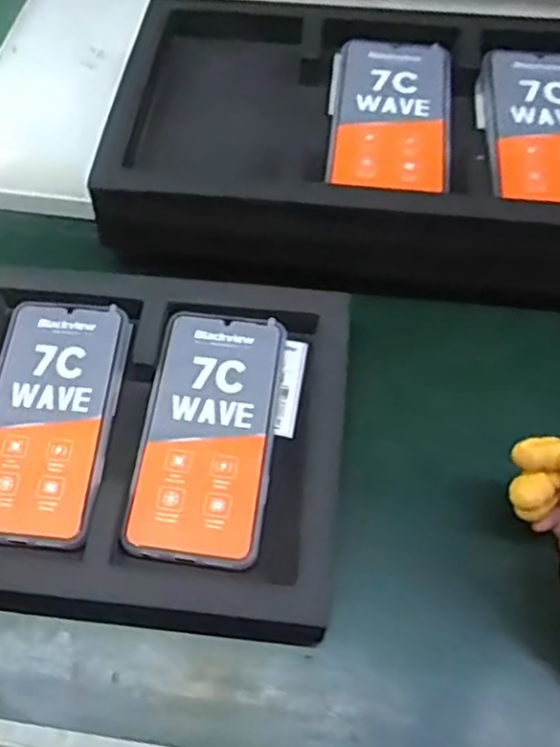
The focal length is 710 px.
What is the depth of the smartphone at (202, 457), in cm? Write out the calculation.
Opposite edges: (225, 317), (186, 562)
Real span parallel to the image plane ≈ 15.1 cm
Span in pixels = sqrt((225 - 186)^2 + (562 - 317)^2) = 248 px
Distance = focal length * real span / span in pixels = 710 * 15.1 / 248 = 43.2 cm
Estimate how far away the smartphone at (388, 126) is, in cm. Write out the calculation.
Opposite edges: (388, 42), (388, 190)
Real span parallel to the image plane ≈ 10.2 cm
Span in pixels = 190 - 42 = 148 px
Distance = focal length * real span / span in pixels = 710 * 10.2 / 148 = 48.9 cm
